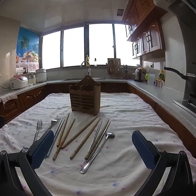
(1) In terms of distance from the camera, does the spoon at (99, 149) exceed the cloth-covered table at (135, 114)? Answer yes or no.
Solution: no
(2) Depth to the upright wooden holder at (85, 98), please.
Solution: 44.0 cm
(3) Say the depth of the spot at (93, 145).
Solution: 24.8 cm
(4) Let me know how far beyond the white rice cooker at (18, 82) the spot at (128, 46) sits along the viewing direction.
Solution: 88.8 cm
